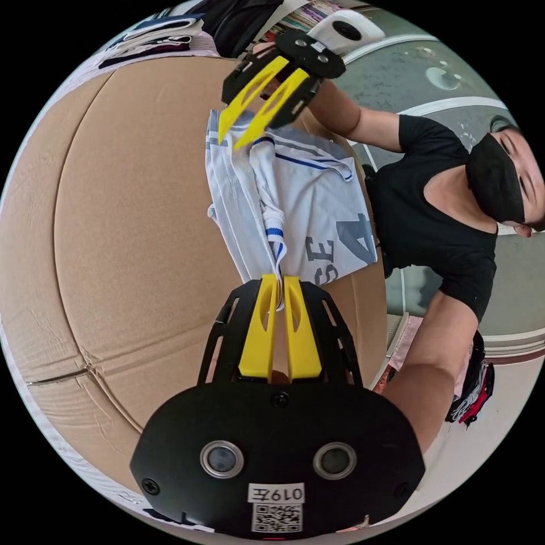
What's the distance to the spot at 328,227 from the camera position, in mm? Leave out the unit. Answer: 364
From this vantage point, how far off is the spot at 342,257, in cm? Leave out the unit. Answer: 39.0
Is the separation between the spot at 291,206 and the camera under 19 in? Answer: Yes
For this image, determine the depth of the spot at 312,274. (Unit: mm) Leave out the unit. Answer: 319
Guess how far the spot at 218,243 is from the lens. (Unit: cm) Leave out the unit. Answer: 23.2
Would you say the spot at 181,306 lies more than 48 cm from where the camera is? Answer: No
